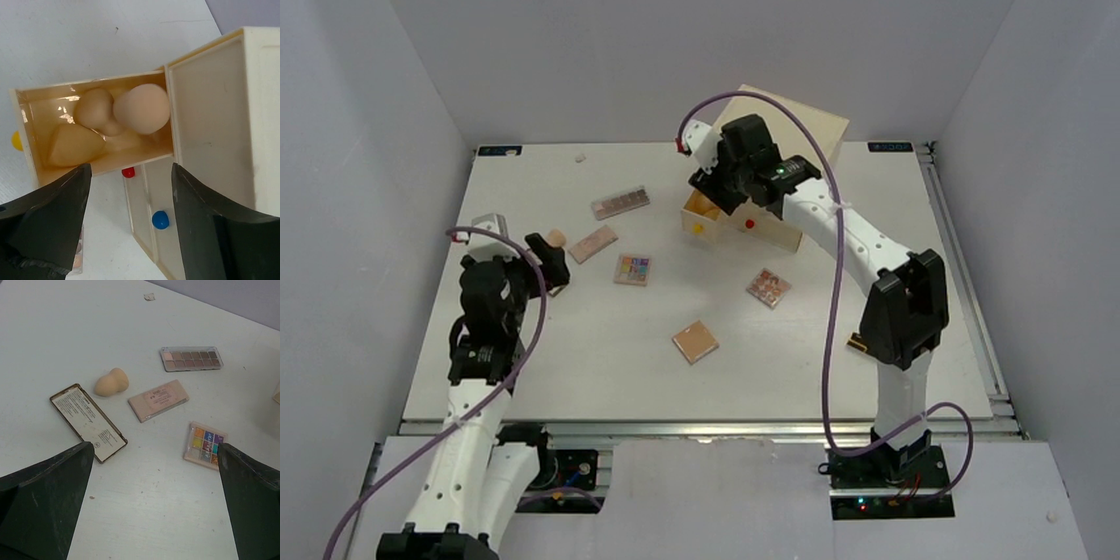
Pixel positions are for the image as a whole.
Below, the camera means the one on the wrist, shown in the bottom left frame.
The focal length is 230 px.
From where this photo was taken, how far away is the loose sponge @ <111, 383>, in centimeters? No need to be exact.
36 cm
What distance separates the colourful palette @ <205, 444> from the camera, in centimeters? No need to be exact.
40 cm
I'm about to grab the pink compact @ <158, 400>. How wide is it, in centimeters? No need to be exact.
5 cm
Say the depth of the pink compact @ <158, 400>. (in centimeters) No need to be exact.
40 cm
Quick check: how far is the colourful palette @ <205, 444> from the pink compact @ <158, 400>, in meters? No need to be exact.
0.11 m
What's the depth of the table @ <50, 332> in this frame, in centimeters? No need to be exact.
40 cm
